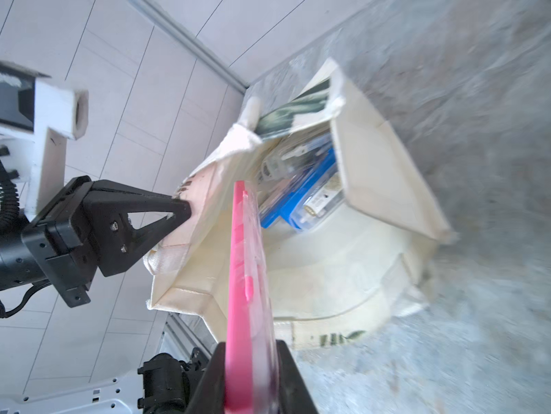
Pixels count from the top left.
pixel (x=235, y=393) observed depth - 0.065 m
pixel (x=465, y=226) observed depth - 0.276 m
pixel (x=137, y=332) observed depth - 0.643 m
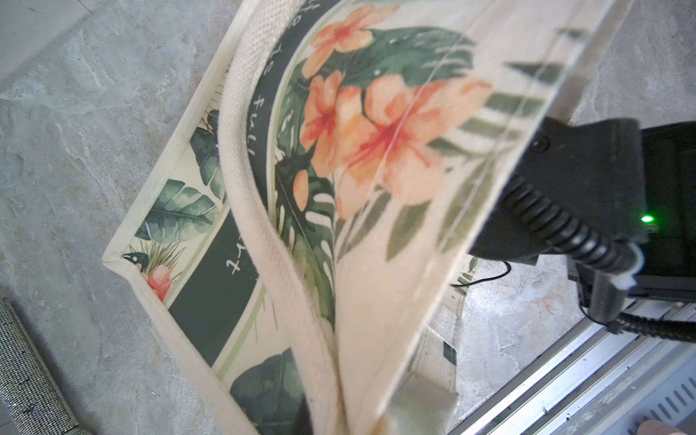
pixel (x=121, y=99) observed depth - 0.328 m
pixel (x=67, y=216) observed depth - 0.317 m
pixel (x=118, y=346) observed depth - 0.301 m
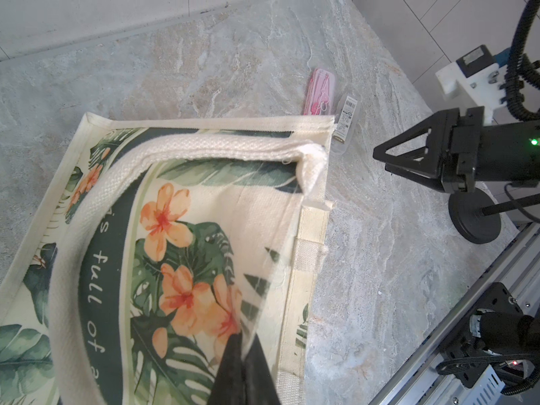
pixel (x=269, y=52) observed depth - 0.472 m
pixel (x=483, y=383) observed depth - 0.415 m
pixel (x=153, y=189) observed depth - 0.148 m
